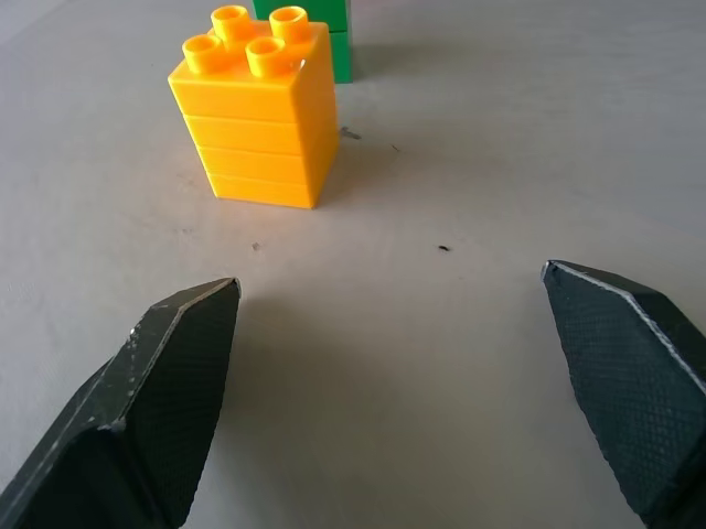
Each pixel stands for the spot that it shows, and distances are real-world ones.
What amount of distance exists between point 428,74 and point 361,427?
5.33 inches

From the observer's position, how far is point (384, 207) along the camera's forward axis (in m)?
0.125

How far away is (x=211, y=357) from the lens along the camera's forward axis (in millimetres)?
79

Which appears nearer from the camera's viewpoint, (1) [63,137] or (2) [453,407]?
(2) [453,407]

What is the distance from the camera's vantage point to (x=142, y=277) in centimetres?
11.5

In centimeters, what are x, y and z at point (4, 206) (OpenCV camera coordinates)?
(-11.1, -1.9, 13.6)

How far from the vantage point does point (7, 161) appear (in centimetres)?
15.1

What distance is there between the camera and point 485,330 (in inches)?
3.89

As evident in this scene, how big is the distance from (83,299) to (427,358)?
89 mm

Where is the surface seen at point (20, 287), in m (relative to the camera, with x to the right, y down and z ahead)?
(-0.090, 0.006, 0.116)

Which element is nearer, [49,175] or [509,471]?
[509,471]

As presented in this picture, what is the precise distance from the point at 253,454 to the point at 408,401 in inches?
1.27

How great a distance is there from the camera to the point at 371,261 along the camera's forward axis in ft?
0.372

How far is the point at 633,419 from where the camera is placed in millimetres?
67

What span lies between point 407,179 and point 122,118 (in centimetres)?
11.2

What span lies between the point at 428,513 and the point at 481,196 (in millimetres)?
83

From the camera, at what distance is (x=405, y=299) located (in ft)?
0.346

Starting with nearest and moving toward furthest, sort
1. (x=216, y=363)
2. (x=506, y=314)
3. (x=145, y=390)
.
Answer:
(x=145, y=390)
(x=216, y=363)
(x=506, y=314)

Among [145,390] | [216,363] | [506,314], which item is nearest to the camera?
[145,390]

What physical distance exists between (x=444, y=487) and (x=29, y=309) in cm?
10.9

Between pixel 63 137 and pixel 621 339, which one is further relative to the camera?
pixel 63 137

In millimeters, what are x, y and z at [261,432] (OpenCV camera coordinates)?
(-18, 33, 85)

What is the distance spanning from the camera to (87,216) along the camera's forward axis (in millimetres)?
131
